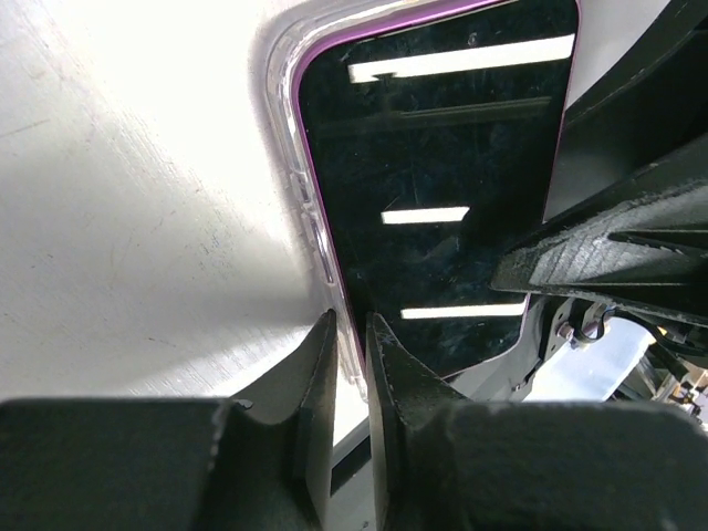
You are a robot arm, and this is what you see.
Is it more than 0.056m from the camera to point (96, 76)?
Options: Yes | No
Yes
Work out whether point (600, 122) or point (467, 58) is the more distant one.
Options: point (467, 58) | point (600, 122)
point (600, 122)
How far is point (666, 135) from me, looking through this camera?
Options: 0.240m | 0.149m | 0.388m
0.149m
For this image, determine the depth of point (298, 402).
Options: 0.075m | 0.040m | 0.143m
0.075m
